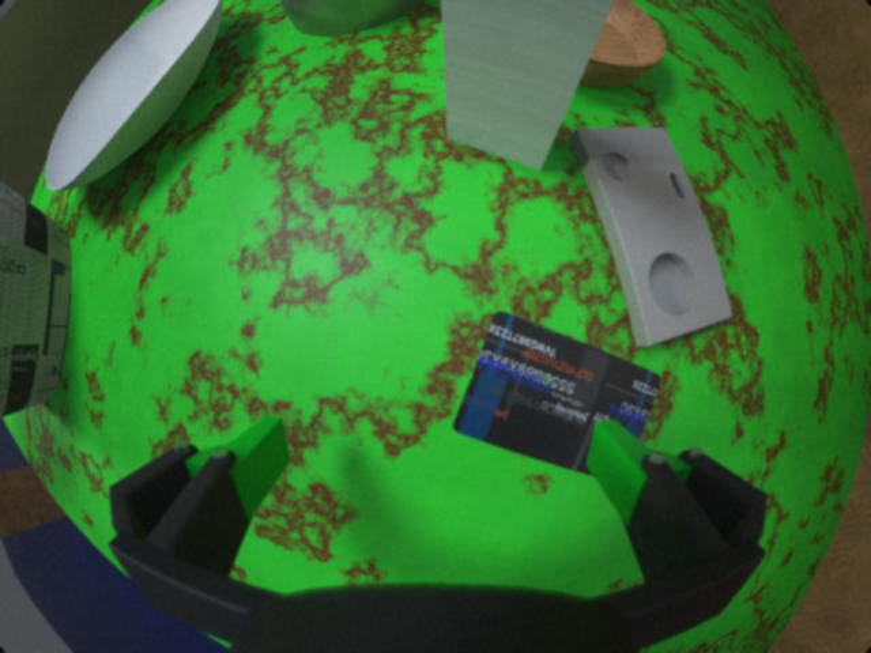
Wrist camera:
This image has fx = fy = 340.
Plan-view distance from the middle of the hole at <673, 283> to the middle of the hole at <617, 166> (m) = 0.06
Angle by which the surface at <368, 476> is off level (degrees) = 0
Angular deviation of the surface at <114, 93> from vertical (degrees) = 53
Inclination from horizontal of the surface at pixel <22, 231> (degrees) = 80
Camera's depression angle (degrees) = 85
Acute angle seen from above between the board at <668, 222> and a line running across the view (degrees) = 77
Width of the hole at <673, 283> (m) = 0.03
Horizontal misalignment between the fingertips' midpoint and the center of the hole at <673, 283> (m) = 0.12
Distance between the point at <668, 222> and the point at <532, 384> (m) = 0.10
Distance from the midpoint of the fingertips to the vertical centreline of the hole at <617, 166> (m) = 0.14
